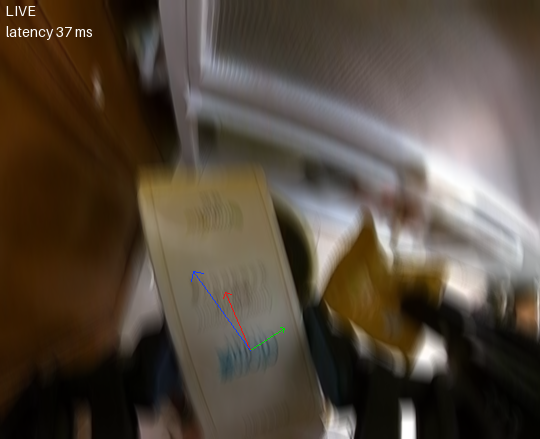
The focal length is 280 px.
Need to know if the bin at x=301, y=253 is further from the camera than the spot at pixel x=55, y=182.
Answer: Yep
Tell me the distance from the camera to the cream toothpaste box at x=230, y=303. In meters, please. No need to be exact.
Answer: 0.09 m.
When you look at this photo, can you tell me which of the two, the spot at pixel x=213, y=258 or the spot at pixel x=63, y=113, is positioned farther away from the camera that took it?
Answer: I'd go with the spot at pixel x=63, y=113.
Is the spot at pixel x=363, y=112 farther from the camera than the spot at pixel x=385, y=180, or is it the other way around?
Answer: The spot at pixel x=385, y=180 is further.
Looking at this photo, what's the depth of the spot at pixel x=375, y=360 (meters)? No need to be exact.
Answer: The spot at pixel x=375, y=360 sits about 0.07 m away.
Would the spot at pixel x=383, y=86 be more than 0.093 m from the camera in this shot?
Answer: Yep
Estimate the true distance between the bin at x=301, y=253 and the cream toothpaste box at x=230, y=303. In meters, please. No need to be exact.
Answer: Around 0.37 m, point to point.
